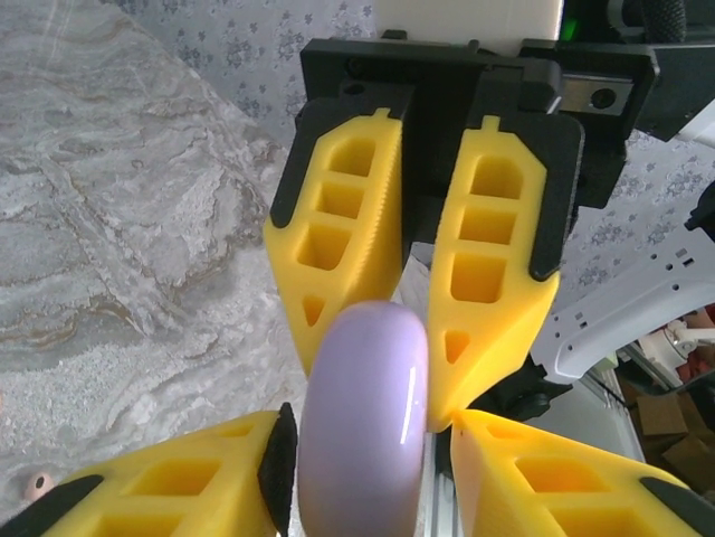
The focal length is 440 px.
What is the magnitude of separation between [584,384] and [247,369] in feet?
2.553

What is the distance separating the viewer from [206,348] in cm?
38.5

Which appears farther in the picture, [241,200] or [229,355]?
[241,200]

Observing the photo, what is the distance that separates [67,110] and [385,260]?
466mm

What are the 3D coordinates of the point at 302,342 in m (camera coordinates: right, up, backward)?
(-0.013, -0.015, -0.092)

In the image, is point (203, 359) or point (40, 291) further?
point (203, 359)

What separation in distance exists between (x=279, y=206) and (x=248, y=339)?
1.114 ft

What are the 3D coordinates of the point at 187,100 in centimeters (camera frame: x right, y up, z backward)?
(-23.1, 22.2, -57.3)

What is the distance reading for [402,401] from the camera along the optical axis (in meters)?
0.070

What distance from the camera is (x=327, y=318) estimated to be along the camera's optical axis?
0.299ft

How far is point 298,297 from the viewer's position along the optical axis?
95 millimetres

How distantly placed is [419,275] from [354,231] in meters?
0.618

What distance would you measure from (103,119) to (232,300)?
0.786ft

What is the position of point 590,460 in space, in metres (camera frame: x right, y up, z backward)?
(0.035, -0.030, -0.067)

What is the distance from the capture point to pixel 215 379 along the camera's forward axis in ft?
1.227

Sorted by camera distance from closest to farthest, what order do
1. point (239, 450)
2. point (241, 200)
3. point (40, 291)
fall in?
point (239, 450), point (40, 291), point (241, 200)

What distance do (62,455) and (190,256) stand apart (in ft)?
0.675

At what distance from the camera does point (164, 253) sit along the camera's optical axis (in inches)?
16.33

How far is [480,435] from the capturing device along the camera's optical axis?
7.6 centimetres

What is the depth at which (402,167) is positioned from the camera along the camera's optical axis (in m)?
0.128

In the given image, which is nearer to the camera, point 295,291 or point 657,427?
point 295,291

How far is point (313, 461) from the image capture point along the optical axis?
6.9 cm

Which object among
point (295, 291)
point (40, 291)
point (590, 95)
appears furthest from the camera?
point (40, 291)
